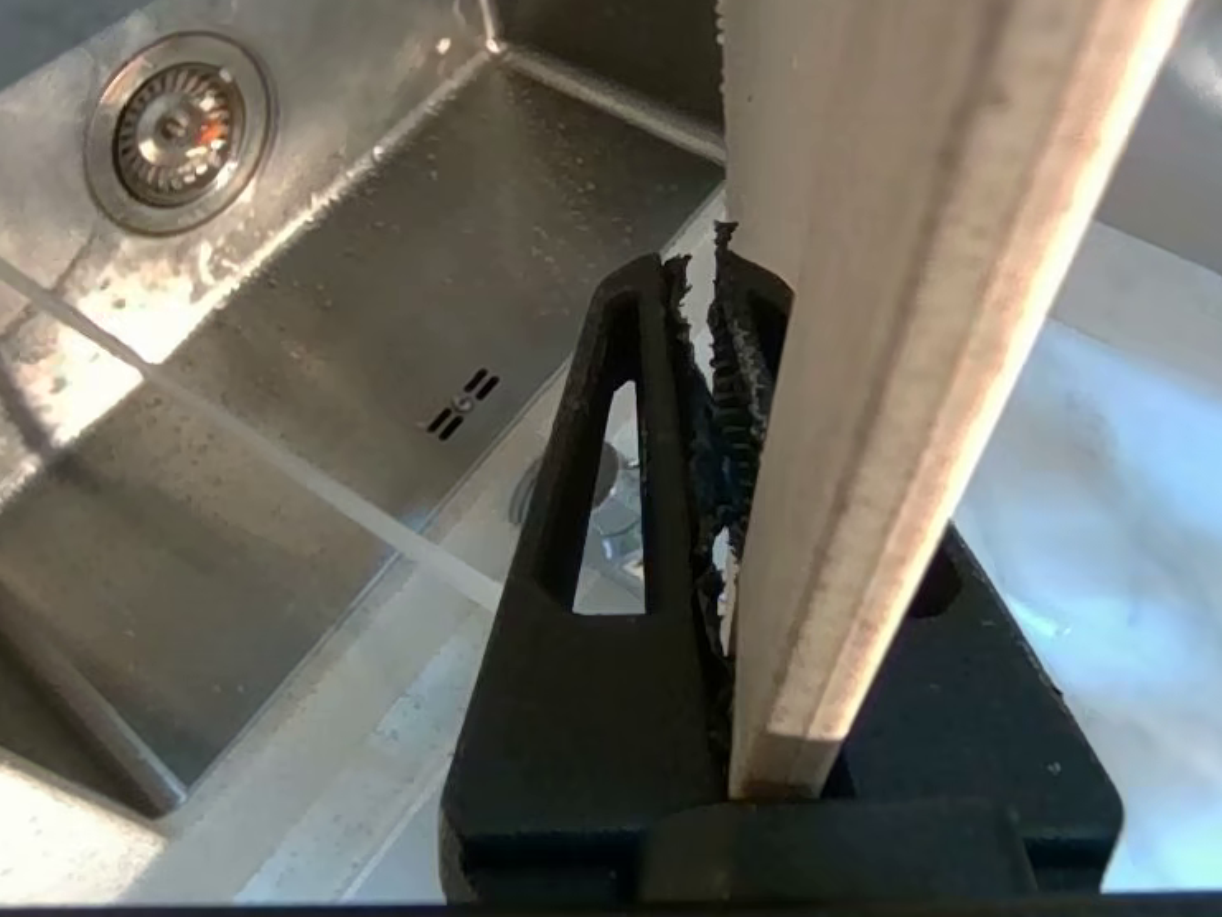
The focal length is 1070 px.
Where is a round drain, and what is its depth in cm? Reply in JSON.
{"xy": [178, 129], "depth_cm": 57.5}
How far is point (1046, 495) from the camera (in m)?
0.660
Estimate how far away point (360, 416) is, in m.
0.613
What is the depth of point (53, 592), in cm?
56.1
